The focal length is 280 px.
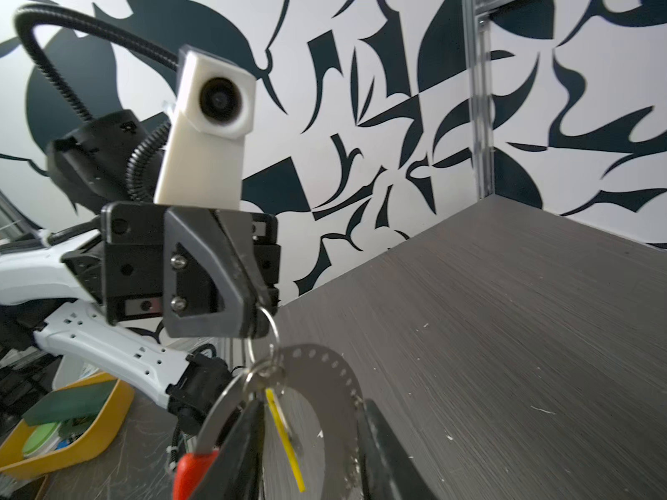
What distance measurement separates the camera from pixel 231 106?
0.145 meters

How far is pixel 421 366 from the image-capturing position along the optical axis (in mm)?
457

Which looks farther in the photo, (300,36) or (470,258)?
(470,258)

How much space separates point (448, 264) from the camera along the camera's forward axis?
2.038 feet

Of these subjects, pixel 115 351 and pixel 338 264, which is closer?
pixel 115 351

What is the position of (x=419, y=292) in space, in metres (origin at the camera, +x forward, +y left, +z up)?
(0.583, -0.172, -0.081)

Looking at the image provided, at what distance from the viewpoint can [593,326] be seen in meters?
0.429

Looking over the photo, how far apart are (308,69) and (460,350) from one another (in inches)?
22.35

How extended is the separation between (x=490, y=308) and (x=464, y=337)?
0.075 metres

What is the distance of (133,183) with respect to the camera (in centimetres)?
18.1

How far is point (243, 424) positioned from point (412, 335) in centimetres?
47.3

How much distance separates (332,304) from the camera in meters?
0.639

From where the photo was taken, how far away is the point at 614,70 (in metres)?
0.483

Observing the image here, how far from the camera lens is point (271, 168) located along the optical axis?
2.061 feet

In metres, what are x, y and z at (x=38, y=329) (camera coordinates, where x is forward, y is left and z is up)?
(0.339, 0.391, -0.098)

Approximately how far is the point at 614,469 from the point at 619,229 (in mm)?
431
